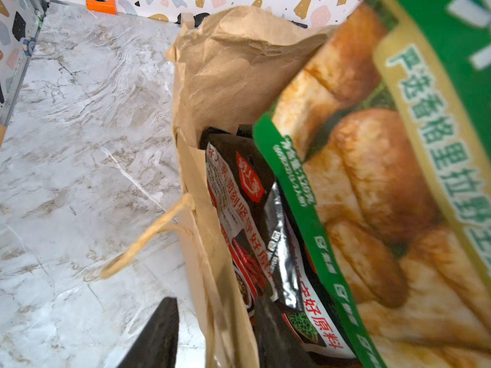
Tell me the distance between the camera and the packet @ <391, 150>. In centimetres, please. Just the number.
7.2

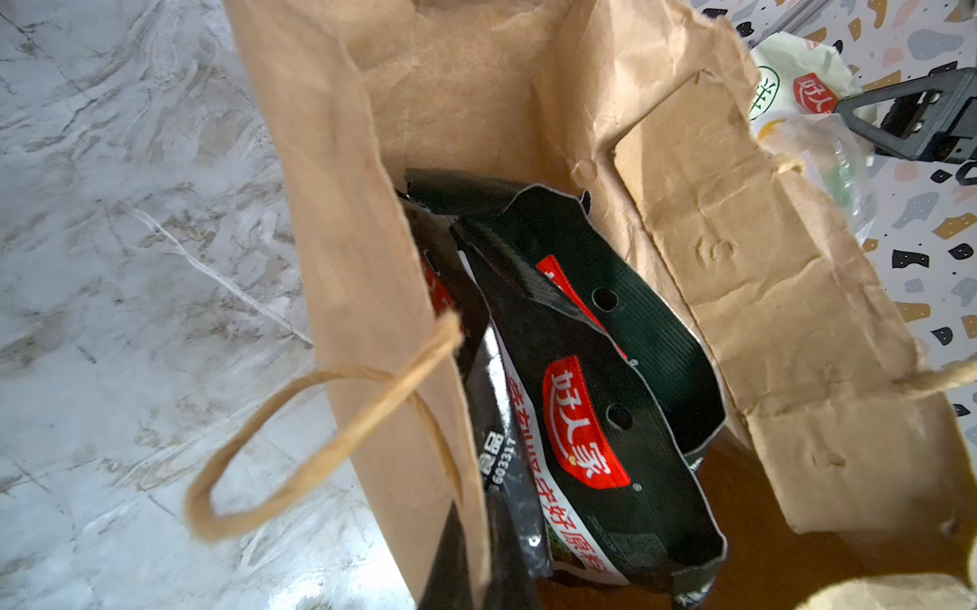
Tell me the distance between the camera and the brown paper bag @ <738, 212>. In centimetres, please. Just the number.
14.9

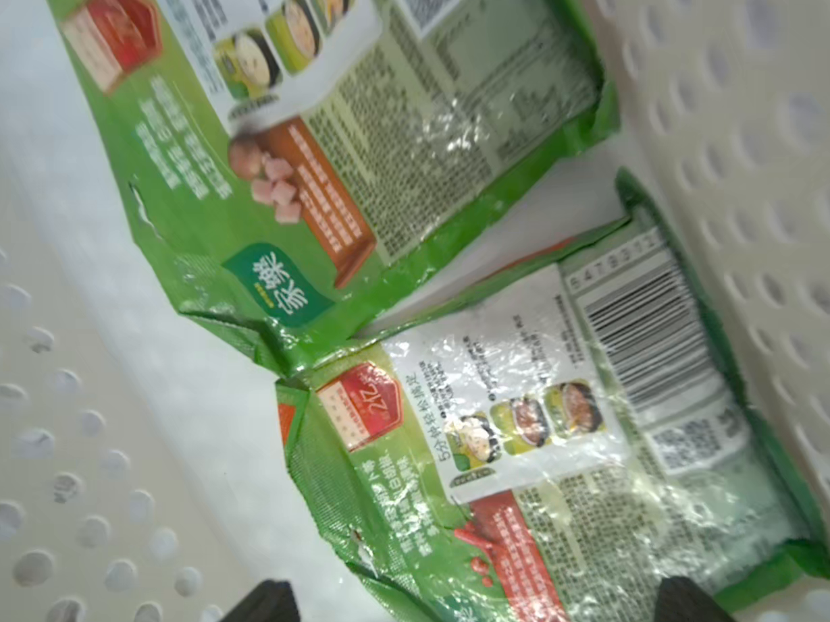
Tell me the distance between the camera and the green packet @ <335, 96>. In centimetres, please. Just the number.
13.0

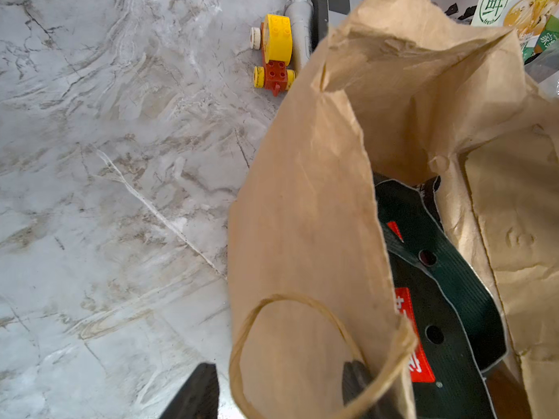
Tell me the distance between the camera and the brown paper bag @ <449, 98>. In centimetres, please. Just the number.
15.3

